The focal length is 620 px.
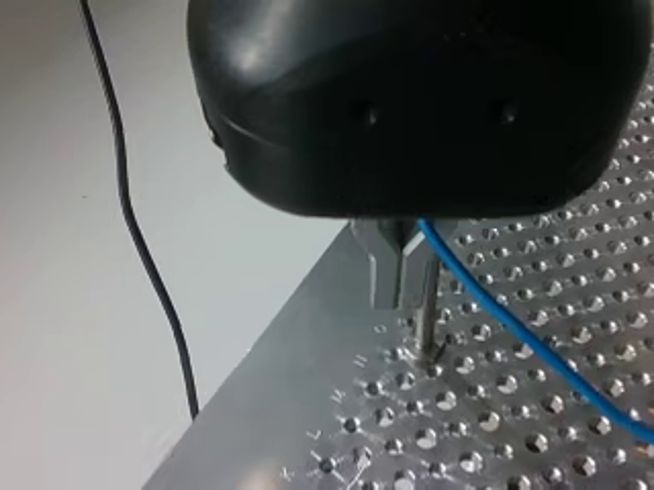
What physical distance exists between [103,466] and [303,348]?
0.84 metres

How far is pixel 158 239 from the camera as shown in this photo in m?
1.28

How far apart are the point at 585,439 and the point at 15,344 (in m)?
1.13

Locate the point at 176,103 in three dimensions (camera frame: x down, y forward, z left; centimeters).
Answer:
(-35.1, 156.8, 37.0)

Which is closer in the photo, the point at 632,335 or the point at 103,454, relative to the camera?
the point at 632,335

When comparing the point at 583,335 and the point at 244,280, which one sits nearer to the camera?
the point at 583,335

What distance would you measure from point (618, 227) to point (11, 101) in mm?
1672

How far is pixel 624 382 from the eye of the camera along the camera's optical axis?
264mm

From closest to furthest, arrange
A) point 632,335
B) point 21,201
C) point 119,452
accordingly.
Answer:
point 632,335 → point 119,452 → point 21,201

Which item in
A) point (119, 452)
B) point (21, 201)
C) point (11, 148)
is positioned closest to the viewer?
point (119, 452)

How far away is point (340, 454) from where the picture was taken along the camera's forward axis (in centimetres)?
25.6

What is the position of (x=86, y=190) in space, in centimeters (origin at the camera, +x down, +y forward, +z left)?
(-11.8, 139.3, 52.5)

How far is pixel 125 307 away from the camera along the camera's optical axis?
1182 mm

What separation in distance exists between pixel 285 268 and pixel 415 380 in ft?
3.02

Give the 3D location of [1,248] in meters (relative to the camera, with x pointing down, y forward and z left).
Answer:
(0.007, 1.306, 0.667)

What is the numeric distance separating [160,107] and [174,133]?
0.12 metres

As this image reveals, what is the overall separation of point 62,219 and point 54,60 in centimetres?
63.7

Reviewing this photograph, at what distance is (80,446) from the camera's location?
1017 millimetres

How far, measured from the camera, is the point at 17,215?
1.36 m

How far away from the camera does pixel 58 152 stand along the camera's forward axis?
4.889 feet

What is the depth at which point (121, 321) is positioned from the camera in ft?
3.81

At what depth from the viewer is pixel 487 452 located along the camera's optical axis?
25.1cm

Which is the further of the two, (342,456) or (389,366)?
(389,366)
